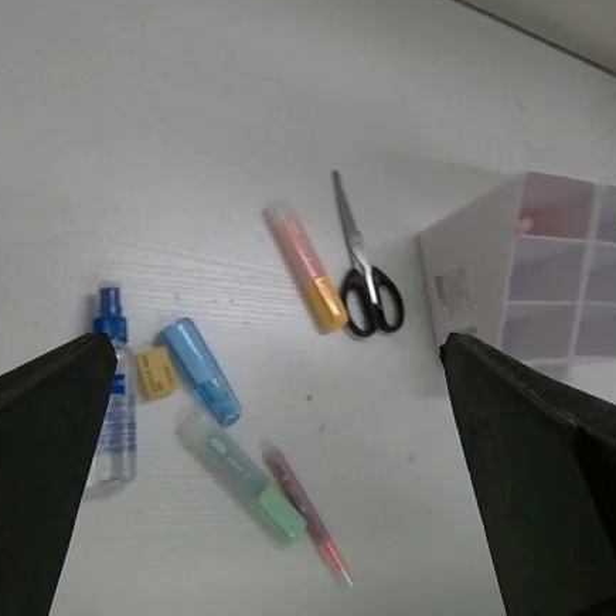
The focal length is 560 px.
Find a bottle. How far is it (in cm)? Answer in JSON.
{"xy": [115, 453], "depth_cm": 34.0}
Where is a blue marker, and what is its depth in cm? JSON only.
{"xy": [193, 360], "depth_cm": 39.2}
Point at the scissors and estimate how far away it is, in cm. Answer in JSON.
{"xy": [367, 282], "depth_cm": 48.9}
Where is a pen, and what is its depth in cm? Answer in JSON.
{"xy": [319, 534], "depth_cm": 40.9}
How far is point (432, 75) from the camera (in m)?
0.619
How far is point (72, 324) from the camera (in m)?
0.373
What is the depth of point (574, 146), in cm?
71.4
